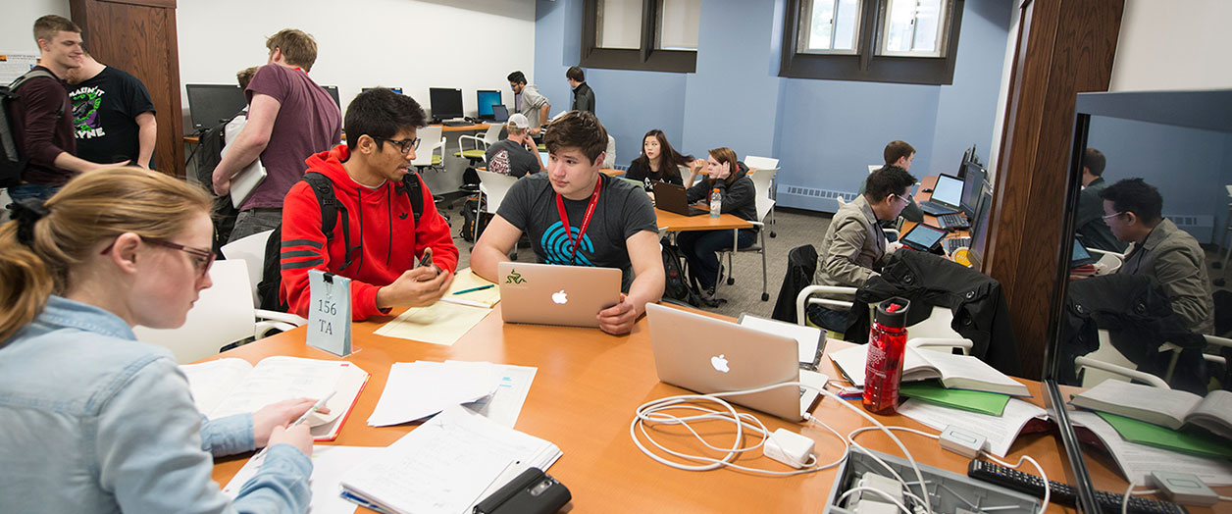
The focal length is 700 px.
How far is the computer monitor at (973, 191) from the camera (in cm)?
442.2
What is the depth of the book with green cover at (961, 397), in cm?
157.4
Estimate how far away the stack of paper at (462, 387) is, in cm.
153.0
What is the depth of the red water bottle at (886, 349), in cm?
151.9
